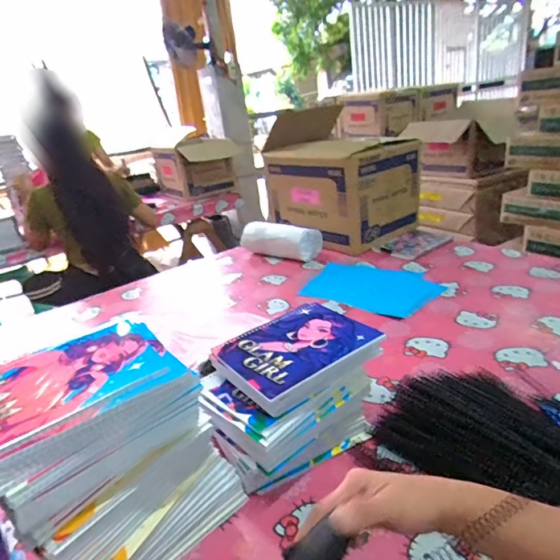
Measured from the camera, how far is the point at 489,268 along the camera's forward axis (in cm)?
111.3

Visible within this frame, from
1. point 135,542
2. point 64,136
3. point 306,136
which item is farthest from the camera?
point 64,136

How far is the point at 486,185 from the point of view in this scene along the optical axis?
87.12 inches

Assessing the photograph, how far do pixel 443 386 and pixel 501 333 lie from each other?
28.8cm

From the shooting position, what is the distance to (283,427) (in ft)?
1.717

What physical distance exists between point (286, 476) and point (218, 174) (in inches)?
77.54

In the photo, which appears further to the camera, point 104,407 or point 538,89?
point 538,89

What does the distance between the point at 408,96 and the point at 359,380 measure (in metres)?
2.342

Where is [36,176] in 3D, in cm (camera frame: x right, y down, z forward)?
(-103.6, -44.1, 179.8)

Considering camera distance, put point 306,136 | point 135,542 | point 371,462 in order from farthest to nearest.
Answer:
1. point 306,136
2. point 371,462
3. point 135,542

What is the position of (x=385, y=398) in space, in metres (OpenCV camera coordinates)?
(0.173, 0.195, 0.698)

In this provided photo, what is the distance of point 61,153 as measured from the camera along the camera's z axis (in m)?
1.496

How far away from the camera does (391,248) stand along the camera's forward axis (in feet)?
4.272

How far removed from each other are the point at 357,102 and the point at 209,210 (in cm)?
112.3

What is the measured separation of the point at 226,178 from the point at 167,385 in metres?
2.035

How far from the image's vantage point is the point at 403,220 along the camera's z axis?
1.396m

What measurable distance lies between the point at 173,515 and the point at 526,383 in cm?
56.0

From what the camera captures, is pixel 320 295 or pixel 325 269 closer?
pixel 320 295

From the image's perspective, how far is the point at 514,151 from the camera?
6.079 ft

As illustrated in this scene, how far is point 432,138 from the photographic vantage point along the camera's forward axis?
250.4 cm

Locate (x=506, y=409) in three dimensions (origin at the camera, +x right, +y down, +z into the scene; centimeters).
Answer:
(31.2, 17.8, 58.2)

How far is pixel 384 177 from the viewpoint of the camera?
126.7 cm

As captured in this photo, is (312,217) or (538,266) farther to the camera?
(312,217)
